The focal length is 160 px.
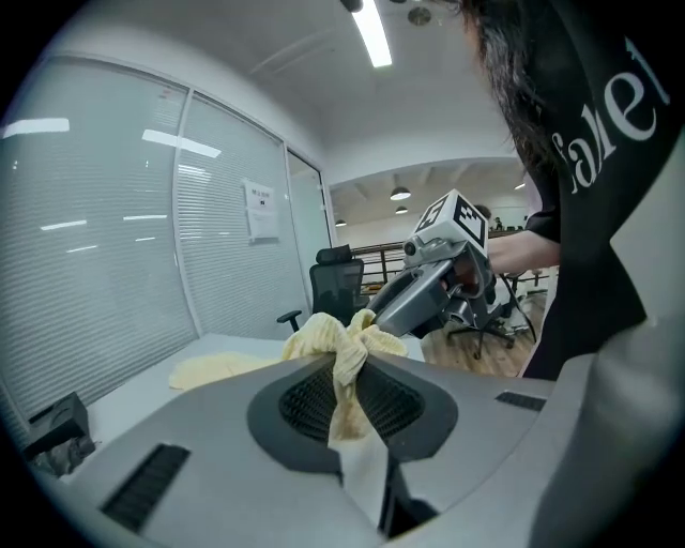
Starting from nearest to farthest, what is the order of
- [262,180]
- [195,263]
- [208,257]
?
[195,263] → [208,257] → [262,180]

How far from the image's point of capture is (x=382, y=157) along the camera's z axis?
2.04 m

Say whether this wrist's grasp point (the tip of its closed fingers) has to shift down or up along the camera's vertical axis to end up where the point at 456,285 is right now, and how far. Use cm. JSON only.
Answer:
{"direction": "up", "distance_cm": 4.0}

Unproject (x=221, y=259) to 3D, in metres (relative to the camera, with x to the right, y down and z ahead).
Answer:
(-0.757, -0.087, 0.865)

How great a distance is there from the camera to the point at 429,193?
3.65 m

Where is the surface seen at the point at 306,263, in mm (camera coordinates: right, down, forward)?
(-404, -108, 1773)

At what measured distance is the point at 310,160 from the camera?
6.373 feet

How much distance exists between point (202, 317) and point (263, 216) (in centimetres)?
87.5

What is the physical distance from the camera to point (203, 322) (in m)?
0.72

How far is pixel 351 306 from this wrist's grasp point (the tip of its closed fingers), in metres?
1.21

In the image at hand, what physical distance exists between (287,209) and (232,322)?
114.2cm

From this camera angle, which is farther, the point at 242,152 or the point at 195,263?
the point at 242,152

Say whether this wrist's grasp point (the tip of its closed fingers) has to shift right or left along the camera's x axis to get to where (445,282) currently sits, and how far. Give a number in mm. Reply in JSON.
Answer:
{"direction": "right", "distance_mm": 101}

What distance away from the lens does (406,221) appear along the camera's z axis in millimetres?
4059

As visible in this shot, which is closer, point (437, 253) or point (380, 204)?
point (437, 253)

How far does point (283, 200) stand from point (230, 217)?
0.64 metres

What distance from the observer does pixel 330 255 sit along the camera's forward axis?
56.63 inches

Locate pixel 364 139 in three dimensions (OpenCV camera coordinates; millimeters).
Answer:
(334, -2076, 2071)

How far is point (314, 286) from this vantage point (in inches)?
56.83

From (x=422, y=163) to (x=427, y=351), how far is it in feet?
7.78

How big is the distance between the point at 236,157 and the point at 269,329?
1.35m

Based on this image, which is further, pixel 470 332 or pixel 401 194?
pixel 401 194

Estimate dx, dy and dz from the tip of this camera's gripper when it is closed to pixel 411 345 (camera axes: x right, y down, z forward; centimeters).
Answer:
(19.9, 16.3, 33.3)

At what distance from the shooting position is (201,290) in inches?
28.90

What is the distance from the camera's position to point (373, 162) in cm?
210.9

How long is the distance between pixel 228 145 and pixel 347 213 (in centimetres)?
341.3

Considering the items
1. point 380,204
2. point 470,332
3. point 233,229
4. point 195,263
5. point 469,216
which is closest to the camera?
point 469,216
